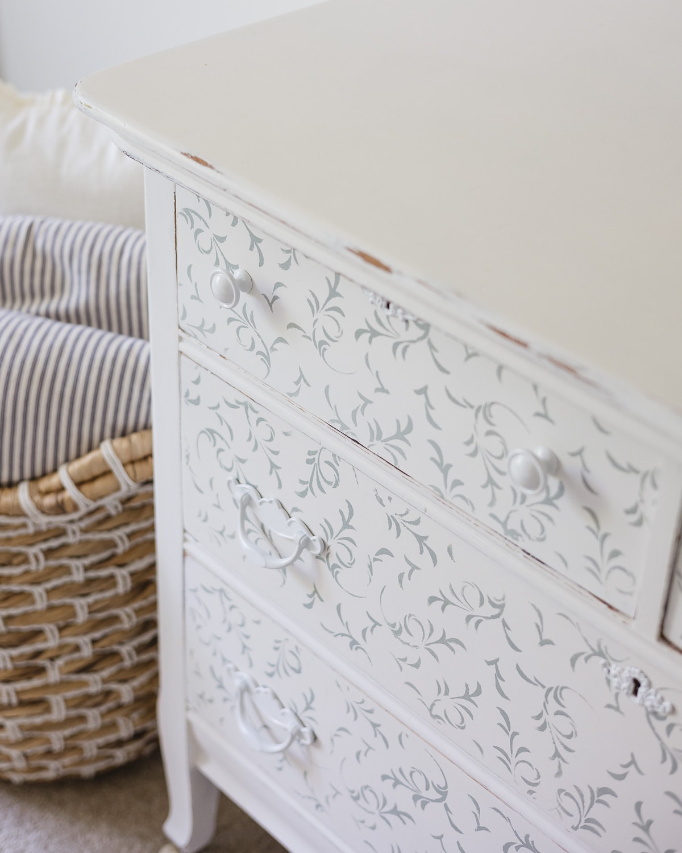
From this photo, how wide is the white round knob seen at x=531, y=469?
Answer: 3.0 cm, roughly.
From where this photo was taken, how far away is the white drawer handle seen at x=274, y=525?
Answer: 120.9 cm from the camera.
What's the spatial distance between the white drawer handle seen at x=274, y=525 and the top drawer seen at x=425, y=402?
Answer: About 25.1 cm apart.
